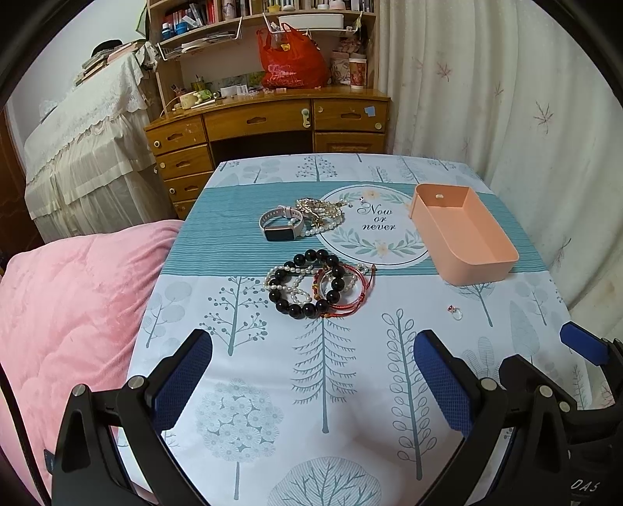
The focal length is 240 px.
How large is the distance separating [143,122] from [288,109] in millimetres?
821

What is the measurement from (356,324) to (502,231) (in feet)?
0.885

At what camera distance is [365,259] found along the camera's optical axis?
1.024 feet

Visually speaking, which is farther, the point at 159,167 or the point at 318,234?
the point at 159,167

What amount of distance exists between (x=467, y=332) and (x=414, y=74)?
871 millimetres

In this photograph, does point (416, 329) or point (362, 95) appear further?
point (362, 95)

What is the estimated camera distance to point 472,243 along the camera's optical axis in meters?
0.322

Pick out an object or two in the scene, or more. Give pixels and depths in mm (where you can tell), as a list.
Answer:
- red bag (292,62): 793 mm
- pink quilt (74,296)
- pearl strand (286,282)
- wooden dresser (269,129): 936 mm
- desk (343,409): 194 mm
- black bead bracelet (308,286)

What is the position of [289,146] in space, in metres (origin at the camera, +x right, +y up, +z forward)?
(-0.100, 0.578, 1.072)

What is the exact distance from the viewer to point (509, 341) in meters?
0.213

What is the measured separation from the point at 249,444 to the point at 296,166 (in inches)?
19.79

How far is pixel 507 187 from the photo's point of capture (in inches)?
14.85

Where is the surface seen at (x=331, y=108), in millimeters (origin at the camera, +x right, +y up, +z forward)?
(92, 670, 871)

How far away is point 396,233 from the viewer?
1.124 feet

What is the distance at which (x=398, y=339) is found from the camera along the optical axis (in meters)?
0.237

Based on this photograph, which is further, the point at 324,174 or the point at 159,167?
the point at 159,167

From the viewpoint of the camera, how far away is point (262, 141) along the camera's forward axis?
41.55 inches

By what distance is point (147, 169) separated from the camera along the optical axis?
1.026m
